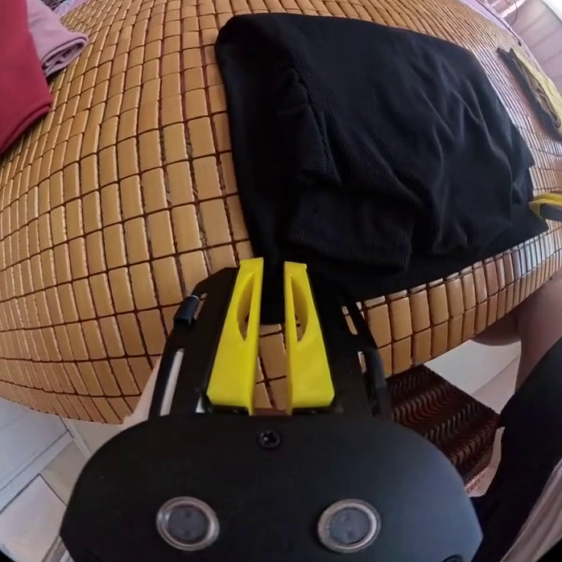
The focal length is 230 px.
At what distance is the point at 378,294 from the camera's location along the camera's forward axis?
0.187 metres

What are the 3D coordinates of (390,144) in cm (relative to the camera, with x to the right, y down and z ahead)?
(10.2, -12.4, 17.2)

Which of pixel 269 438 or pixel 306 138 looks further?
pixel 306 138

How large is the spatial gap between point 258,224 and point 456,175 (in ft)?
0.740

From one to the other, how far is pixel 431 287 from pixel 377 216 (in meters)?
0.094

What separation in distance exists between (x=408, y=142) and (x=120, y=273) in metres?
0.297

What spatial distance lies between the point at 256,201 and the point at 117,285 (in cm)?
14.5

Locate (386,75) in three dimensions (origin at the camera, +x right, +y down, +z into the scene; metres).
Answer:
(0.117, -0.220, 0.166)

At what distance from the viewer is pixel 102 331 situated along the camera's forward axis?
174mm

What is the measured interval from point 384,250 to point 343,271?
41 millimetres

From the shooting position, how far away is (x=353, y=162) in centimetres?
16.6

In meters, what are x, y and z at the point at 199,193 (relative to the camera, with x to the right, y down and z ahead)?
(-0.069, -0.073, 0.175)

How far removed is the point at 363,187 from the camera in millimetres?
172

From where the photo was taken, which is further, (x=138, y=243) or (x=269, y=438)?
(x=138, y=243)

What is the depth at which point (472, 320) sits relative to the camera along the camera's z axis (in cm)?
20.9

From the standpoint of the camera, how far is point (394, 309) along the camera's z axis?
7.72 inches

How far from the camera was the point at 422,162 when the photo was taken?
0.574ft

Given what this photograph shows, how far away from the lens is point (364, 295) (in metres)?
0.186

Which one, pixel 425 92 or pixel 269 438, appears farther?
pixel 425 92

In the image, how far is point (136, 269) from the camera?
0.173 m

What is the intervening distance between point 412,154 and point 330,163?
0.295 ft
